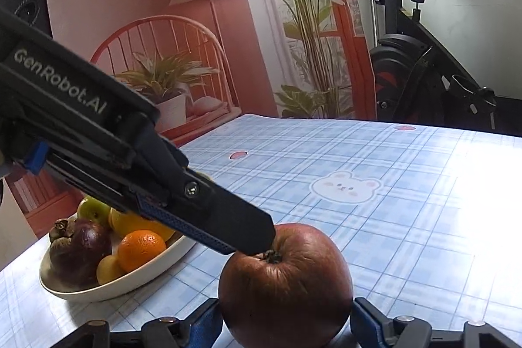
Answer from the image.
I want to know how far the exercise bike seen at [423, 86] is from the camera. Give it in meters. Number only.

0.963

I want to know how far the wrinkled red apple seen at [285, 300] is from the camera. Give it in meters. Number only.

0.118

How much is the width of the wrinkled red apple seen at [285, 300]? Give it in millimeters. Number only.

56

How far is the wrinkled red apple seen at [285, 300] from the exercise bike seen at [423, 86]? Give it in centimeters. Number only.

108.5

